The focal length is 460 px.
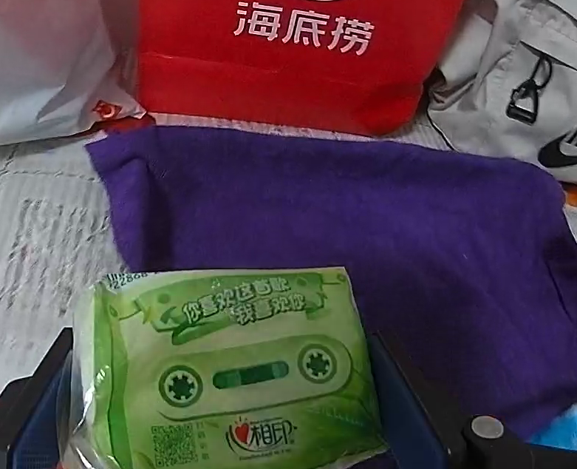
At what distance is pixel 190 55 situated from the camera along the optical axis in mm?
297

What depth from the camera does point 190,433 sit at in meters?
0.086

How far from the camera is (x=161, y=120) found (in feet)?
1.089

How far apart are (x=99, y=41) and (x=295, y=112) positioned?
158mm

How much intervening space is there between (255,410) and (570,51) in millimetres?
400

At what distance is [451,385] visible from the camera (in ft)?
0.821

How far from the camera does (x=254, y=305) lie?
0.104 metres

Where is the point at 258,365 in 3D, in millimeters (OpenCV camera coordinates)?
(-6, 29, 97)

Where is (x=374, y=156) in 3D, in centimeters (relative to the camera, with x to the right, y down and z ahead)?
(6.1, -5.4, 31.5)

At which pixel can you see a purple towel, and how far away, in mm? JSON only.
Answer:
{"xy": [354, 237], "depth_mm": 300}

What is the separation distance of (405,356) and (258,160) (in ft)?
0.691

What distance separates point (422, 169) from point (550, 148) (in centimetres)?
16.4

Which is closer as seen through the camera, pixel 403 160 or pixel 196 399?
pixel 196 399

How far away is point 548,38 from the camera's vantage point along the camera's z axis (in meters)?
0.319

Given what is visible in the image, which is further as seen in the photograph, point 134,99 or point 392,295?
point 134,99

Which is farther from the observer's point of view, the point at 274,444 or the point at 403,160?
the point at 403,160

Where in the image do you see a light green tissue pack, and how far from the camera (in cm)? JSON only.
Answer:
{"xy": [236, 385], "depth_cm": 9.4}

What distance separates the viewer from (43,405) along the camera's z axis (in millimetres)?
76

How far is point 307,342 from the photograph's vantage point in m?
0.103
